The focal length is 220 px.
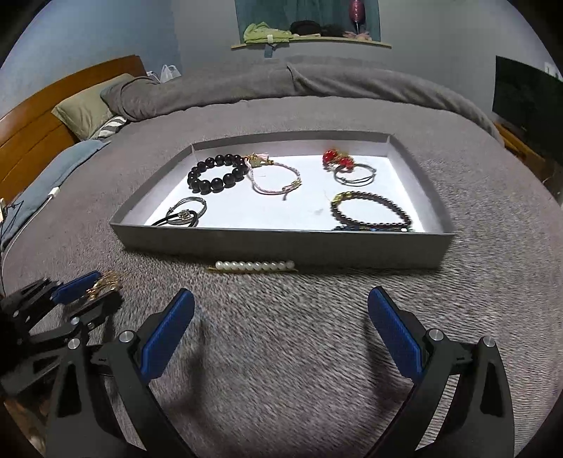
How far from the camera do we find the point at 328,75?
58.0 cm

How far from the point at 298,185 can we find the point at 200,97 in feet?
2.56

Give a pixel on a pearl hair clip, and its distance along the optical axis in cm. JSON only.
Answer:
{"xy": [254, 264], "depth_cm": 14.8}

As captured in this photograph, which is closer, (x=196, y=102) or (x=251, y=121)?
(x=251, y=121)

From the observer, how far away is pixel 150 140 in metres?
0.51

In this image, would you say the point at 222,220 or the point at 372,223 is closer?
the point at 372,223

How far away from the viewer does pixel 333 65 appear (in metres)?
0.60

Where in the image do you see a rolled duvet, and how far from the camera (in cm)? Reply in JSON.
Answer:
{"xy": [299, 84], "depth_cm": 61.0}

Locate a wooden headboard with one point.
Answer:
(31, 134)

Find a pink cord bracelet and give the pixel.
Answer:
(276, 178)

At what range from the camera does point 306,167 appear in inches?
10.06

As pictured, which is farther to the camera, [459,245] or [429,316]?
[459,245]

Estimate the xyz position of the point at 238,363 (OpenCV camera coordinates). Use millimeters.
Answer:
(-25, 81, 113)

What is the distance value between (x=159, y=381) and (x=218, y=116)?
63.5cm

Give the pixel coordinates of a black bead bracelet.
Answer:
(216, 173)

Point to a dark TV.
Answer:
(528,105)

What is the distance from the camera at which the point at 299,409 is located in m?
0.09

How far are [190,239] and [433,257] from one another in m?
0.17

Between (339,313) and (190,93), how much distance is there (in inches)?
38.24

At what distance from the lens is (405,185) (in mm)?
202

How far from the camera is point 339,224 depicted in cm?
17.8

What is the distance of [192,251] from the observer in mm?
159

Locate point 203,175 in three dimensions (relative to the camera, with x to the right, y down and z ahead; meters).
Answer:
(-0.104, -0.077, 0.281)
